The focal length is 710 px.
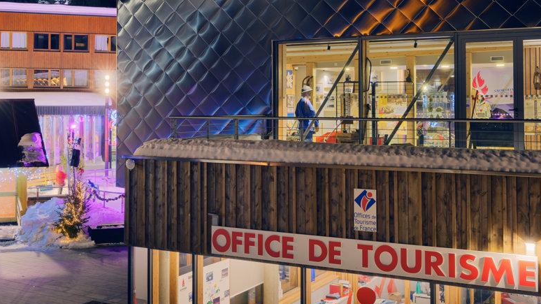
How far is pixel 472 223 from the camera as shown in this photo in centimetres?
846

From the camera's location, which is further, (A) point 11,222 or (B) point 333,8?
(A) point 11,222

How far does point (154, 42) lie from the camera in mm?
15237

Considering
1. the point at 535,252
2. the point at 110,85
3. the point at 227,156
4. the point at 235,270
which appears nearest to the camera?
the point at 535,252

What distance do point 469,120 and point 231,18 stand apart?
7.02 meters

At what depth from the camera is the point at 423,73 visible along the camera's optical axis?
45.2 ft

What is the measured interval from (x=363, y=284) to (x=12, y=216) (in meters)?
17.3

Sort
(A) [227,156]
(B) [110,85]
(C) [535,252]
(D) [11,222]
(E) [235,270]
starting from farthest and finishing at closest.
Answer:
(B) [110,85], (D) [11,222], (E) [235,270], (A) [227,156], (C) [535,252]

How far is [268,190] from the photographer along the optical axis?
31.7 ft

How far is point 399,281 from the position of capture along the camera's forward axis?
14.4 metres

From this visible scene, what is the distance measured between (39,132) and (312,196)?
16.7 m

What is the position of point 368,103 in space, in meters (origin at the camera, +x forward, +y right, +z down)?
(13.15, 1.76, -0.88)

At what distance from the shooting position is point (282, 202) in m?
9.57

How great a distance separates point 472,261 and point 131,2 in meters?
10.2

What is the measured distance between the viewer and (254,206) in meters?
9.76

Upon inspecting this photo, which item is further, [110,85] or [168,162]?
[110,85]

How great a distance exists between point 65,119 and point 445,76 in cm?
3425

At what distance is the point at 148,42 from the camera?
50.3 ft

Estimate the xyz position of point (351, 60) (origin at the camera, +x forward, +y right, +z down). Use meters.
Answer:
(12.56, 1.39, -1.60)

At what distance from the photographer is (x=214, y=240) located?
998 cm

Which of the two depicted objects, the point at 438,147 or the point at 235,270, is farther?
the point at 235,270

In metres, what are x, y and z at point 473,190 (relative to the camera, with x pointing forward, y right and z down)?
(8.48, 2.37, 0.46)

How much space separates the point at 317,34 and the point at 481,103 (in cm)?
321
